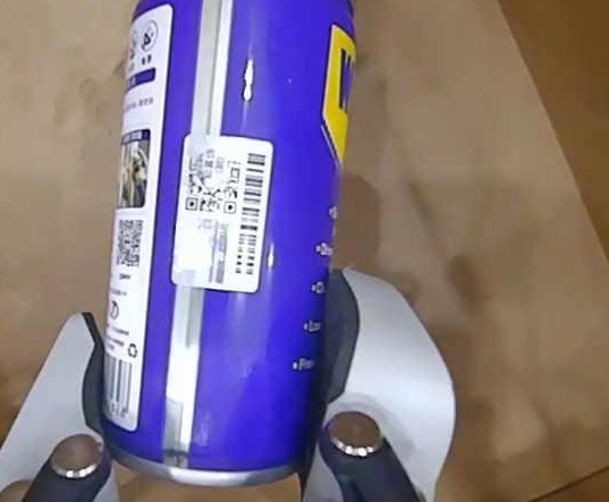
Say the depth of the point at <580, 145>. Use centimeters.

15.9 centimeters

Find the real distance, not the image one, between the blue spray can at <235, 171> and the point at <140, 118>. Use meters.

0.021 meters

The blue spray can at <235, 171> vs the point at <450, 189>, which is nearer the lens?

The blue spray can at <235, 171>

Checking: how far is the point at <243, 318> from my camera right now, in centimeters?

9.8 centimeters

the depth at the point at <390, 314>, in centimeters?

10.8 centimeters

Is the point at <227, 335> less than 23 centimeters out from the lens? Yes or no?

Yes

